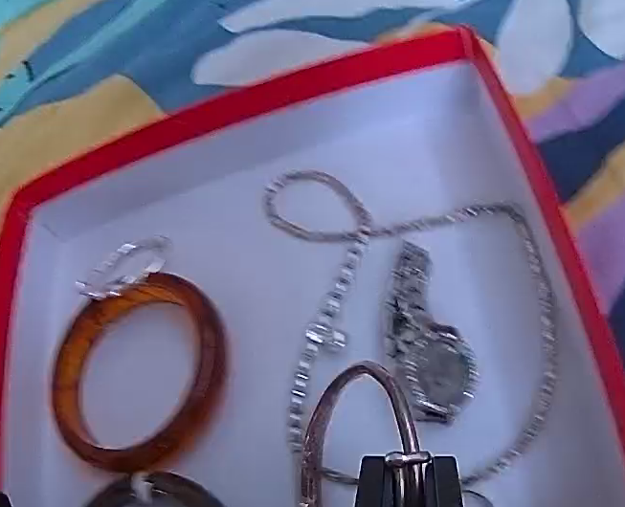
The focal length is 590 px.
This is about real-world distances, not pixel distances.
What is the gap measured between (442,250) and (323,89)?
7.6 cm

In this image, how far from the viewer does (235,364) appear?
19.8cm

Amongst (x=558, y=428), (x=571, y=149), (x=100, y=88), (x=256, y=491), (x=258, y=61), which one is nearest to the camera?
(x=558, y=428)

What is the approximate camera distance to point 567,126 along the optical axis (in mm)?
199

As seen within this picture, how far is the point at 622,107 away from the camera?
0.19m

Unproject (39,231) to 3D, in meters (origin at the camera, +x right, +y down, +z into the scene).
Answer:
(-0.124, -0.013, 0.248)

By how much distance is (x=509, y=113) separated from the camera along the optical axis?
17.5cm

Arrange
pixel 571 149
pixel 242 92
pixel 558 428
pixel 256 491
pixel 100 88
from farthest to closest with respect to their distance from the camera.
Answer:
pixel 100 88 → pixel 242 92 → pixel 571 149 → pixel 256 491 → pixel 558 428

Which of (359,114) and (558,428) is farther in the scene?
(359,114)

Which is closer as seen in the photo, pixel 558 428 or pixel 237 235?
pixel 558 428

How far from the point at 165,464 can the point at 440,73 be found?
0.17m

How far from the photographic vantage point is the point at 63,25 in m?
0.41

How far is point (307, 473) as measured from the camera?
0.17m

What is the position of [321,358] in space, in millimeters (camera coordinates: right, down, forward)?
(3, 34, 189)

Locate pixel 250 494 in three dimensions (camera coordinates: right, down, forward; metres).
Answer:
(-0.021, 0.074, 0.172)

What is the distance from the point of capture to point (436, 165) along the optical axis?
0.21m

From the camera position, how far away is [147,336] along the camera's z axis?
21.6 centimetres

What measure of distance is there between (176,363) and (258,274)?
0.04 meters

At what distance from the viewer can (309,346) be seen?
192mm

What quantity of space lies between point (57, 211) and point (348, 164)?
13.0 centimetres

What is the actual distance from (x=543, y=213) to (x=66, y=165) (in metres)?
0.19

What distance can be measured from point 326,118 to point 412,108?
0.03 meters

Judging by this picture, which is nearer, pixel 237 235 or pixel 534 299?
pixel 534 299
